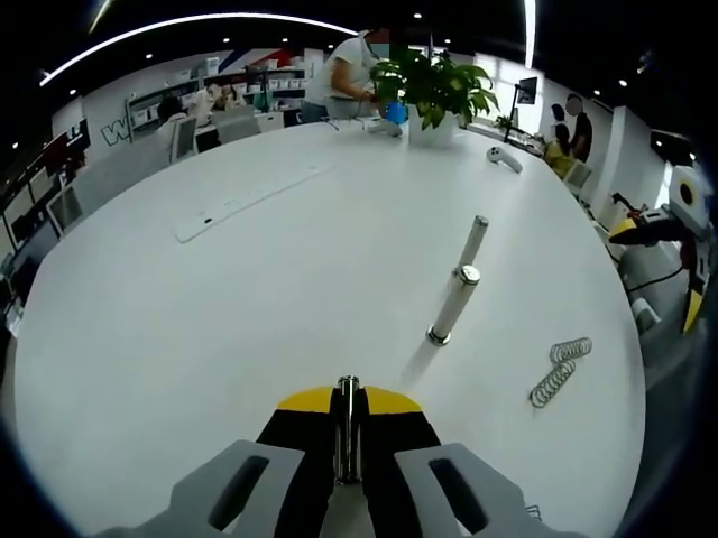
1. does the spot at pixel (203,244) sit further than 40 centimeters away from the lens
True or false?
false
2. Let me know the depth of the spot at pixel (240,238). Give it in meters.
roughly 0.231 meters
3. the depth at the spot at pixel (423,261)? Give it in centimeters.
roughly 20.9 centimeters
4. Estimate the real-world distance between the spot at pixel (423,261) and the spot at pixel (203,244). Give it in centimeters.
roughly 23.1 centimeters
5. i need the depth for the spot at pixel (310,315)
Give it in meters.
roughly 0.163 meters
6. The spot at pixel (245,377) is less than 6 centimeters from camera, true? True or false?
false
